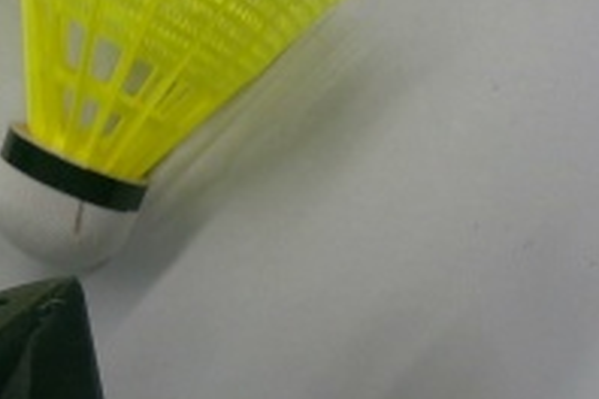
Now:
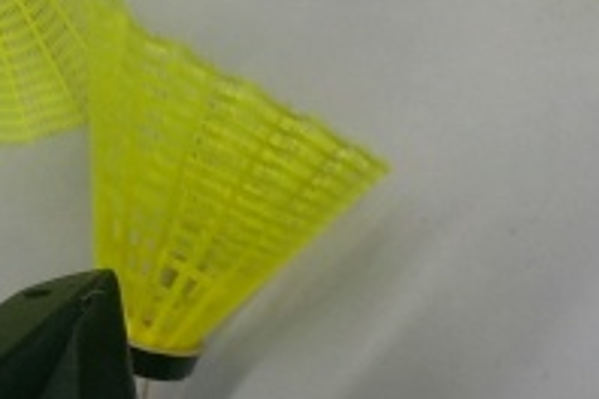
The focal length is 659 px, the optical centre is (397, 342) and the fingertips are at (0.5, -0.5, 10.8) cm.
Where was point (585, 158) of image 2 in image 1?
[577, 13]
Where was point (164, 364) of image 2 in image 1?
[105, 188]
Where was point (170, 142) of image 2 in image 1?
out of view
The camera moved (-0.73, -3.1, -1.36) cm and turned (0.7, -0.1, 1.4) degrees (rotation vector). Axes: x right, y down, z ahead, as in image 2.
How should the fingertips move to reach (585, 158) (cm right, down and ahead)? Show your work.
Match in image 1: (577, 13)
Lens distortion: small
Without the rotation = (577, 13) rotated by (-0.7, 0.1, -1.4) degrees = (569, 19)
Parallax in y = 19 - 158 = -139 px
Pixels from centre = 19 - 342 = -323 px
Depth = (focal length * move down - pixels from centre * move ahead) / parallax = (659 * (-3.1) - (-323) * (-1.36)) / (-139) = (-2042.9 - 439.28) / (-139) = -2482.18 / (-139) = 17.9 cm
Right of the camera = (x - centre x) * depth / focal length = (585 - 397) * 17.9 / 659 = 5.1 cm
Down from the camera = (y - centre y) * depth / focal length = (158 - 342) * 17.9 / 659 = -5.0 cm
Offset = (right, down, depth) - fingertips = (5.1, -5.0, 17.9) - (0.5, -0.5, 10.8) = (4.6, -4.5, 7.1) cm
Is that point where the fingertips would close? no
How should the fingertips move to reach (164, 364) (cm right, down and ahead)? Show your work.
Match in image 1: (105, 188)
Lens distortion: small
Without the rotation = (105, 188) rotated by (-0.7, 0.1, -1.4) degrees = (104, 204)
Parallax in y = 204 - 364 = -160 px
Pixels from centre = 204 - 342 = -138 px
Depth = (focal length * move down - pixels from centre * move ahead) / parallax = (659 * (-3.1) - (-138) * (-1.36)) / (-160) = (-2042.9 - 187.68) / (-160) = -2230.58 / (-160) = 13.9 cm
Right of the camera = (x - centre x) * depth / focal length = (164 - 397) * 13.9 / 659 = -4.9 cm
Down from the camera = (y - centre y) * depth / focal length = (364 - 342) * 13.9 / 659 = 0.5 cm
Offset = (right, down, depth) - fingertips = (-4.9, 0.5, 13.9) - (0.5, -0.5, 10.8) = (-5.4, 1.0, 3.1) cm
Is that point where the fingertips would close? no
